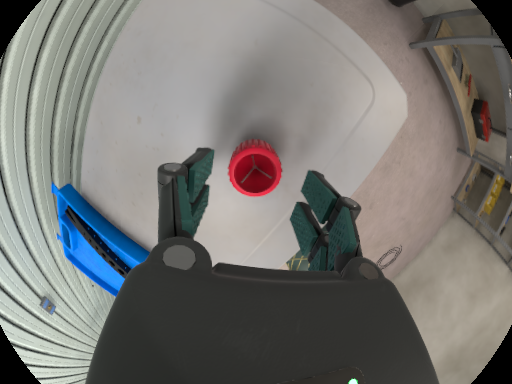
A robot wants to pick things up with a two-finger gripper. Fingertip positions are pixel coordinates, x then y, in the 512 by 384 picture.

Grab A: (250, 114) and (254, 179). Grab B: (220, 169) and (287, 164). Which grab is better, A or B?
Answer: B

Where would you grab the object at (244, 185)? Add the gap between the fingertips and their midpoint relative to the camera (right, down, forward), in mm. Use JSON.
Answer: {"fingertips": [[220, 165], [286, 161]], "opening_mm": 75, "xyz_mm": [-3, -32, 191]}

